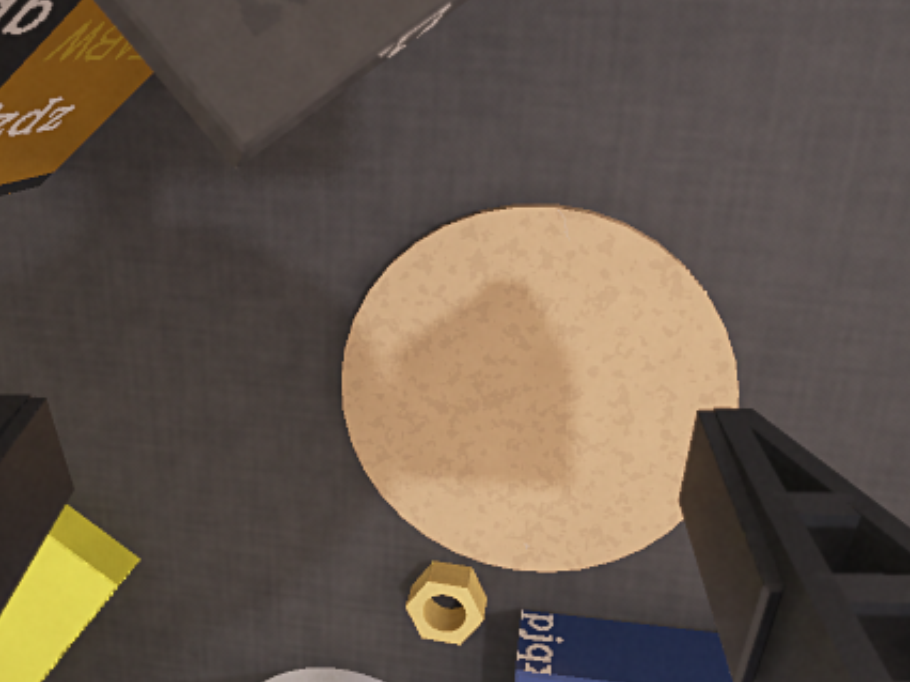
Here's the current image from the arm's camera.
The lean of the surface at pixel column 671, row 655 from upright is 0 deg.
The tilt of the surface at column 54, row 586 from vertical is 90 deg.
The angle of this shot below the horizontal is 69 deg.
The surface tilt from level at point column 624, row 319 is 0 deg.
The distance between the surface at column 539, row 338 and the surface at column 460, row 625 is 7 cm.
